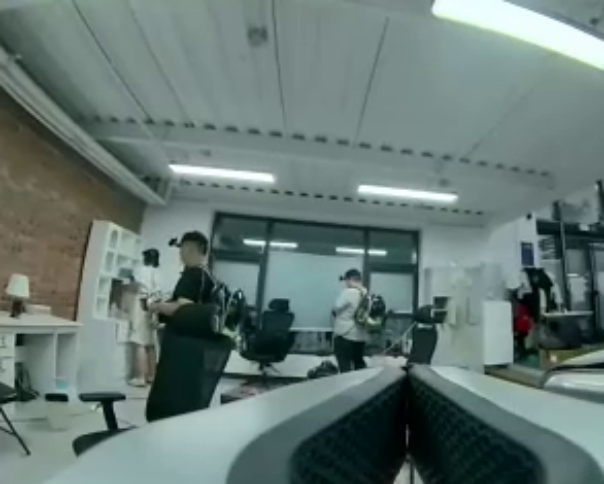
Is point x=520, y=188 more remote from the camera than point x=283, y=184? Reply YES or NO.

NO.

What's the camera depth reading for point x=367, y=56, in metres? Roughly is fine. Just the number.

2.0

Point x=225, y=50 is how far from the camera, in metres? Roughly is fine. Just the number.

2.2

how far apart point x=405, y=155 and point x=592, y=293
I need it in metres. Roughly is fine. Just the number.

5.1

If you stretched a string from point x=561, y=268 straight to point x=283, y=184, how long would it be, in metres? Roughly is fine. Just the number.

5.4

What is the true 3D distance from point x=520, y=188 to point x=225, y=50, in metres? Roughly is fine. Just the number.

4.0

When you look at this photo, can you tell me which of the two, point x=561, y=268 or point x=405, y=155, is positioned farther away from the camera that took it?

point x=561, y=268

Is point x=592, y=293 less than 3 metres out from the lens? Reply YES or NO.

NO.

